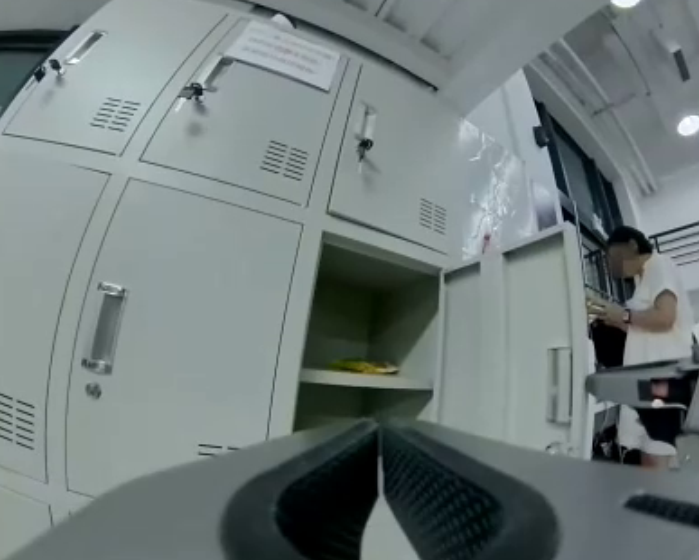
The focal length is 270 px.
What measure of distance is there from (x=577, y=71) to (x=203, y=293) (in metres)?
4.941

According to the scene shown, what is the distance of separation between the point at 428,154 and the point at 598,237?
4187mm

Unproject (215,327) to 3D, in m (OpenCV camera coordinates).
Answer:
(-0.173, 0.061, 0.336)

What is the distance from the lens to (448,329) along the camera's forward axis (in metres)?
0.473

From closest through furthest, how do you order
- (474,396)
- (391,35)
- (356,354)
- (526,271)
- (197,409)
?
1. (197,409)
2. (526,271)
3. (474,396)
4. (356,354)
5. (391,35)

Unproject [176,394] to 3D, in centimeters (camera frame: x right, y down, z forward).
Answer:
(-21.7, 13.9, 29.8)

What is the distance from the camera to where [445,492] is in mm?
65

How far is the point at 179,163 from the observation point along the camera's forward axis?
35.9cm

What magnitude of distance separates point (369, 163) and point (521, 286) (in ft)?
1.116

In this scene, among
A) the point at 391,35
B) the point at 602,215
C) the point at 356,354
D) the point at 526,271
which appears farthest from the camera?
the point at 602,215

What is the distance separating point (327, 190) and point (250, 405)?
344 mm

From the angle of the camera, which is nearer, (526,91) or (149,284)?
(149,284)

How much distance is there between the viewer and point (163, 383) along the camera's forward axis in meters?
0.296

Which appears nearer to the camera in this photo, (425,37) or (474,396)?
(474,396)

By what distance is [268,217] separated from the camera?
0.396 meters

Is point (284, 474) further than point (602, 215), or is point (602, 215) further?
point (602, 215)

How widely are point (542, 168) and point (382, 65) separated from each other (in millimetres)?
1531

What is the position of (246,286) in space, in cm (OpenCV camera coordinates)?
(-14.0, 0.8, 36.3)

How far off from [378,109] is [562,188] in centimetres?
323.1

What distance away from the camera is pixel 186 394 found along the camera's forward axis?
0.304 metres

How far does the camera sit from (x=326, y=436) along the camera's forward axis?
3.70 inches

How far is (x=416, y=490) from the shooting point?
79mm

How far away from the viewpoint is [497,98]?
1.824 m
